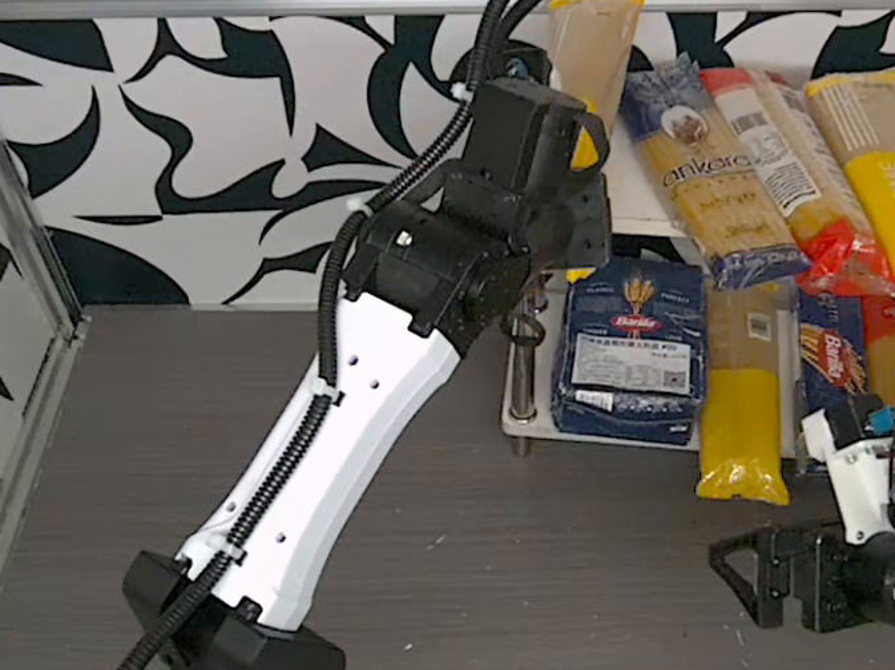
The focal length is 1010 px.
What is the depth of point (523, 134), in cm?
56.0
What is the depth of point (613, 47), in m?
0.836
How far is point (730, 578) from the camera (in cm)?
68.6
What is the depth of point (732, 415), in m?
1.024
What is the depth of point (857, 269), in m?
0.756
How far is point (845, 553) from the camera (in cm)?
63.5
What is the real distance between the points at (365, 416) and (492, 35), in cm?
22.3
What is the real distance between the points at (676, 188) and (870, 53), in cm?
37.1
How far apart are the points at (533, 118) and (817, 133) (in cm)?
40.3
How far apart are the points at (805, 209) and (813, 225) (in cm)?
1.4
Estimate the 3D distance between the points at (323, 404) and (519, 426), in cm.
53.1
